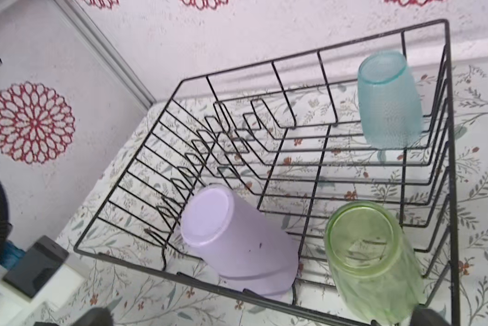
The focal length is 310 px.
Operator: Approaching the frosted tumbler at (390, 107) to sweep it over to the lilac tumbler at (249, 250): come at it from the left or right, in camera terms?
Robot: right
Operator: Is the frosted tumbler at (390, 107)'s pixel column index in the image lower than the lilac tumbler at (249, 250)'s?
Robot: no
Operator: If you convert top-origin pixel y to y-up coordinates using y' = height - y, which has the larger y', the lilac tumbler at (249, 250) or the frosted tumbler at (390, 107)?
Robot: the frosted tumbler
